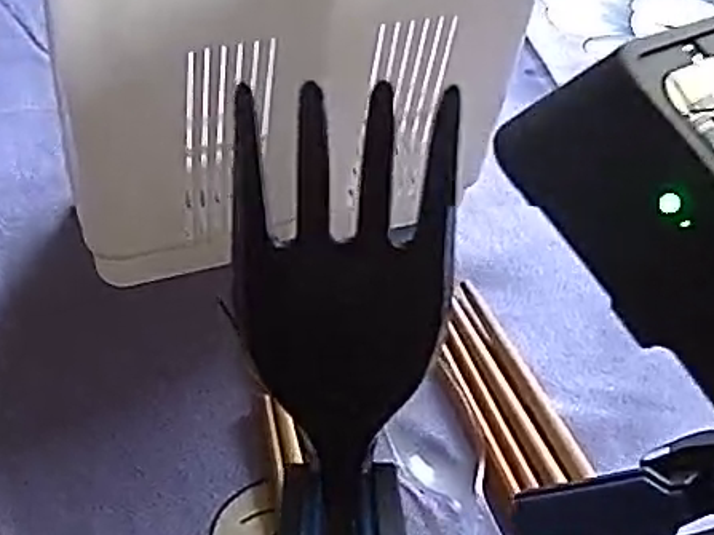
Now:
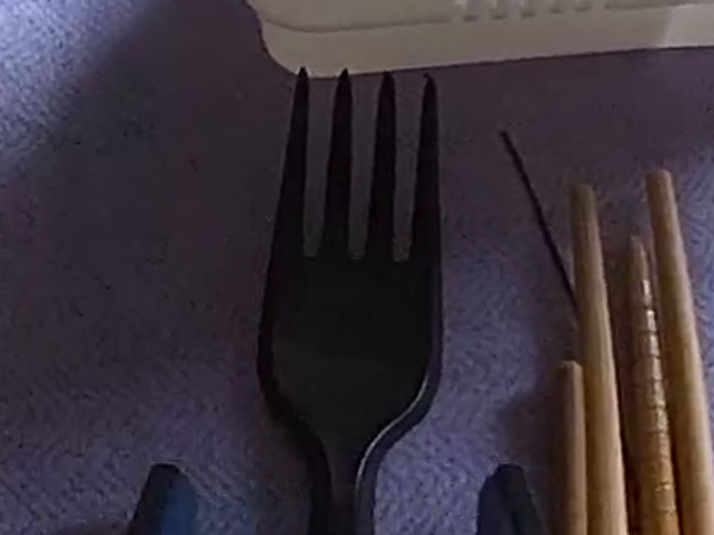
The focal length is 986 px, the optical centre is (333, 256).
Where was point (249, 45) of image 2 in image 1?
[91, 272]
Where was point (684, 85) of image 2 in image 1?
hidden
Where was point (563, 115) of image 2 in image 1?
hidden
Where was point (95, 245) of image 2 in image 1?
[26, 375]
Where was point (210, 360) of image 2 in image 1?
[91, 420]
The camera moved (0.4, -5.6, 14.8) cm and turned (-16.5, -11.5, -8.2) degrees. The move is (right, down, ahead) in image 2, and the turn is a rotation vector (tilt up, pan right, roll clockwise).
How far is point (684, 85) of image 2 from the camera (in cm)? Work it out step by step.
Match in image 1: hidden, so can't triangulate
Depth by eye ≈ 16.0 cm
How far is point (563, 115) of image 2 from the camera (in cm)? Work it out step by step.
Match in image 1: hidden, so can't triangulate
Depth by eye ≈ 15.7 cm
